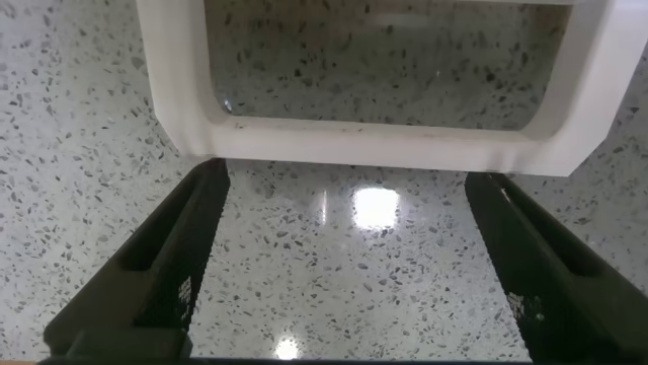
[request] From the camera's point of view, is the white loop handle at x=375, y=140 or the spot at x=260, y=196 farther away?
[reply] spot at x=260, y=196
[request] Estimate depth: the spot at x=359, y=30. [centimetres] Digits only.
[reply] 12.6
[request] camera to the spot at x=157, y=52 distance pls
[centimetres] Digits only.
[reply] 9.8
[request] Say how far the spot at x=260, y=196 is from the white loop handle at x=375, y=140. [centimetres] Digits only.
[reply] 6.7
